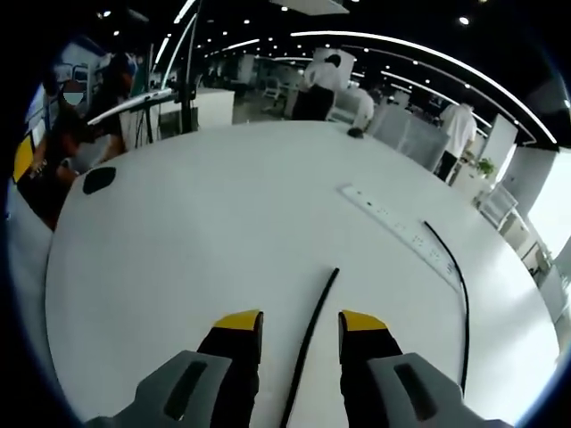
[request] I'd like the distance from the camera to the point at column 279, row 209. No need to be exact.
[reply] 281 millimetres
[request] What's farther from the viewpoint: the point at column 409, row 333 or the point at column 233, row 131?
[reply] the point at column 233, row 131
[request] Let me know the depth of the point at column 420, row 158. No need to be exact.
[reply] 743 millimetres
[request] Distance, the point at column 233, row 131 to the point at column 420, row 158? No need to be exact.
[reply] 845 millimetres
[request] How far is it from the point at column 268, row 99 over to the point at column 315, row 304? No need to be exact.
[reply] 4746 millimetres
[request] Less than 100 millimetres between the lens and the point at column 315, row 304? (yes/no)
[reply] no
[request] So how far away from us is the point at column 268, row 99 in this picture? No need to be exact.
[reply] 3790 millimetres
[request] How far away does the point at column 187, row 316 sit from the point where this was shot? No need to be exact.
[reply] 143 millimetres
